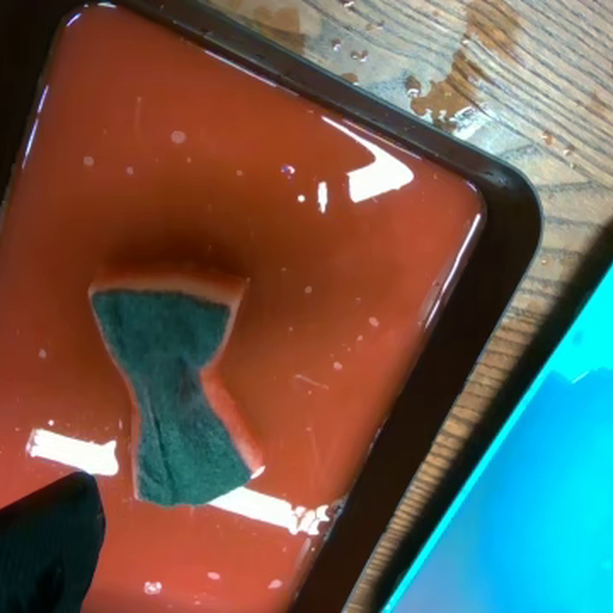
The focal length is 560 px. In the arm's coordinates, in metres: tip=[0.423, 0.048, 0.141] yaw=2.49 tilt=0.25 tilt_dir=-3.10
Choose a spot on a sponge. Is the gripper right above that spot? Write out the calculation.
Sponge: at (162, 309)
Going straight down, the gripper lands at: (301, 290)
Error right in the picture ≈ -0.050 m
Error up in the picture ≈ 0.003 m
Picture right, in the arm's axes = (cos(yaw), sin(yaw)) = (cos(2.49), sin(2.49)) = (-0.795, 0.606)
Picture up, in the arm's axes = (-sin(yaw), cos(yaw)) = (-0.606, -0.795)
Move = error right * picture right + error up * picture up = -0.050 * (-0.795, 0.606) + 0.003 * (-0.606, -0.795) = (0.038, -0.033) m
Target = tip + move = (0.423, 0.048) + (0.038, -0.033) = (0.461, 0.015) m
Distance to move = sqrt(0.038^2 + (-0.033)^2) = 0.050 m
Lined up (within 0.02 m)? 0.050 >= 0.02, so no
